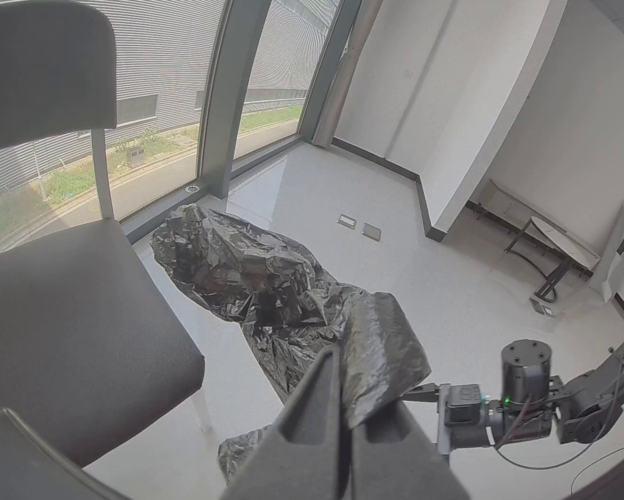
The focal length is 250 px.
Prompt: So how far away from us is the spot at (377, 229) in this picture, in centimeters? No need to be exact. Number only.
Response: 154

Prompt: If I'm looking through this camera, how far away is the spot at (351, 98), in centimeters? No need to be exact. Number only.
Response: 229

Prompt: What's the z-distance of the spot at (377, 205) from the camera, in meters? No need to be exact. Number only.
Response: 1.83

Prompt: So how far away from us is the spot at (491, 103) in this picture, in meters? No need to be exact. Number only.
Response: 1.22

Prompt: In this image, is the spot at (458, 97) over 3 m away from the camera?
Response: no

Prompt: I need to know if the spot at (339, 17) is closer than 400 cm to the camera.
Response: yes

